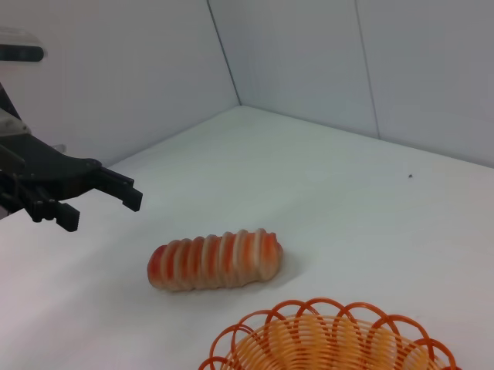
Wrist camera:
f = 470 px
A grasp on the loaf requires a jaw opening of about 2.1 inches.
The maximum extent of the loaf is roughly 5.6 inches.
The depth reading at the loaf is 18.0 inches.
